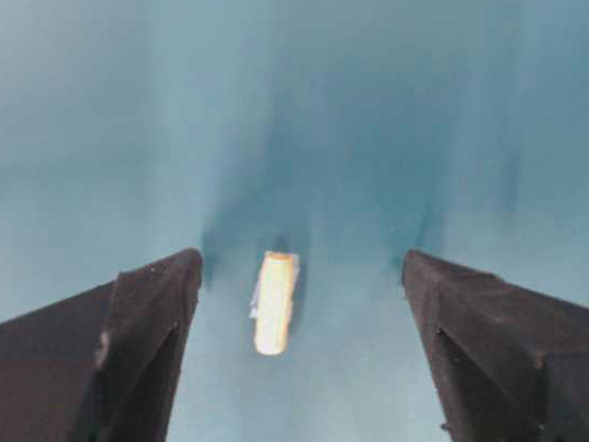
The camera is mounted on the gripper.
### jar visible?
no

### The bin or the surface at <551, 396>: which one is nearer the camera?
not in frame

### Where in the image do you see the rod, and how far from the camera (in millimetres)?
<273, 302>, 159 mm

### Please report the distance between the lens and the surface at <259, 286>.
161 mm

